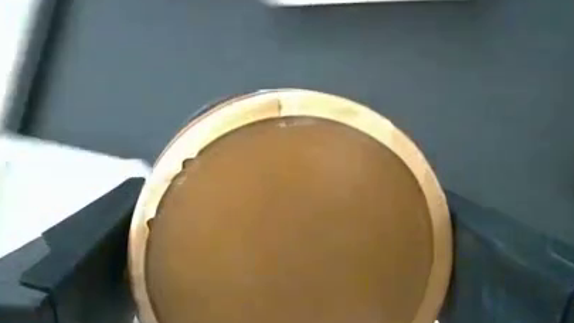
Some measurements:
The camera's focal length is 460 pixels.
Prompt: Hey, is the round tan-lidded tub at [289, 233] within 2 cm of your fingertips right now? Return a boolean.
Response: false

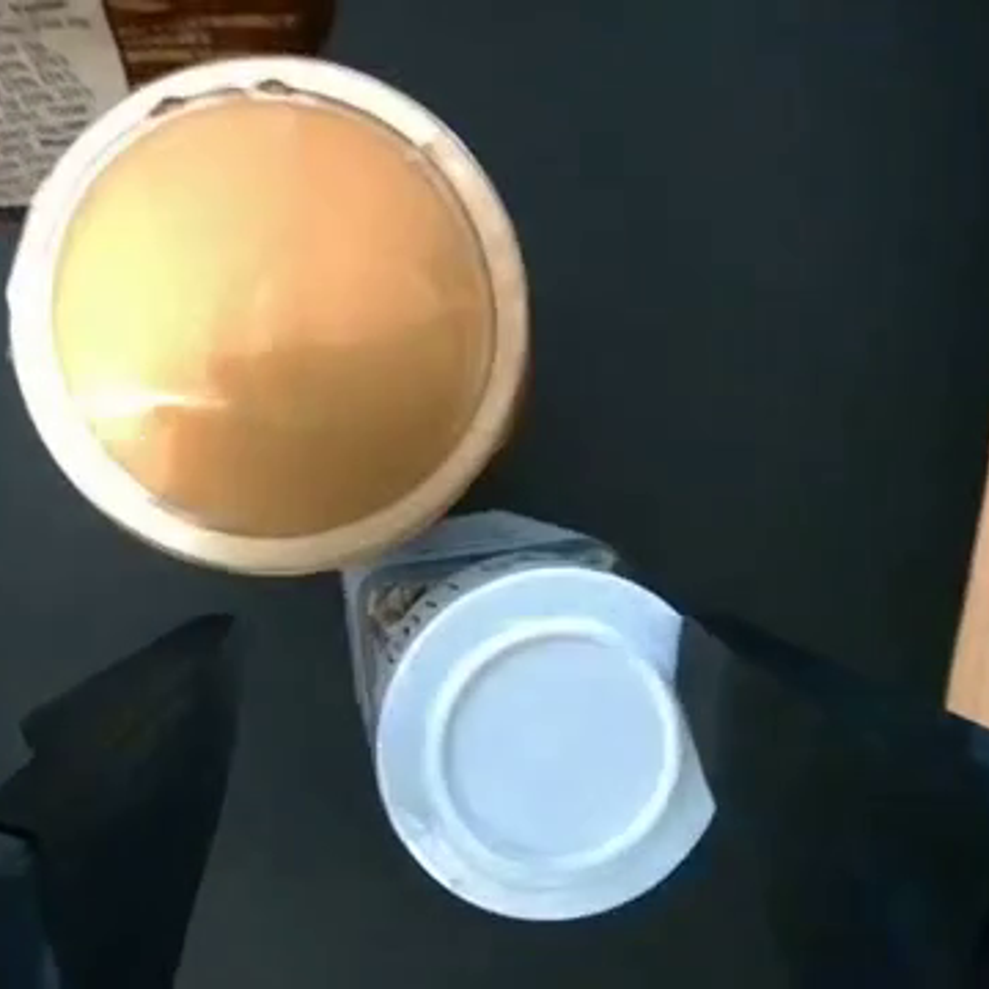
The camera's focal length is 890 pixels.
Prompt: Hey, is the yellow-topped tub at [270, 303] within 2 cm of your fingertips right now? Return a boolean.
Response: false

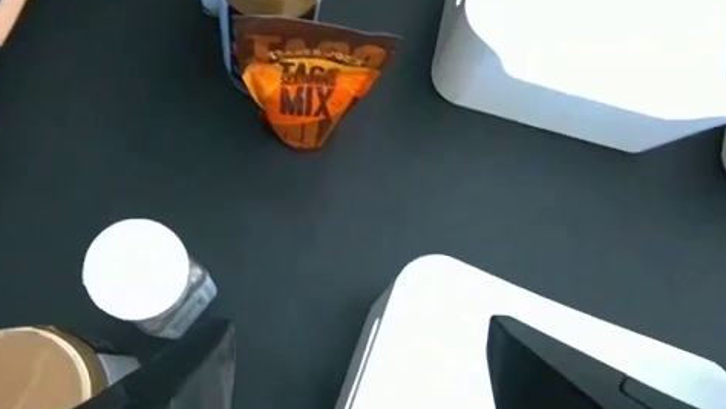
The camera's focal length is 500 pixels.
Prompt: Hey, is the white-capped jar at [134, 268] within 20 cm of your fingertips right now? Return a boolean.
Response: true

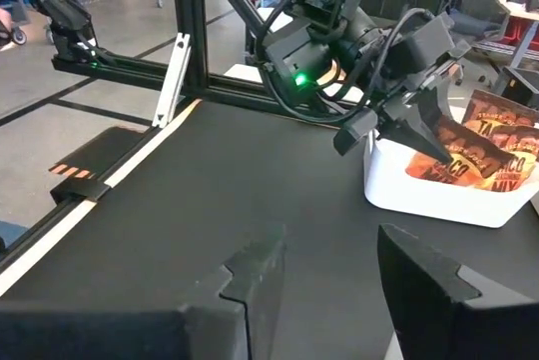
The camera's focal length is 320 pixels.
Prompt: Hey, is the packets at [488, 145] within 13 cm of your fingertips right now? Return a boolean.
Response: false

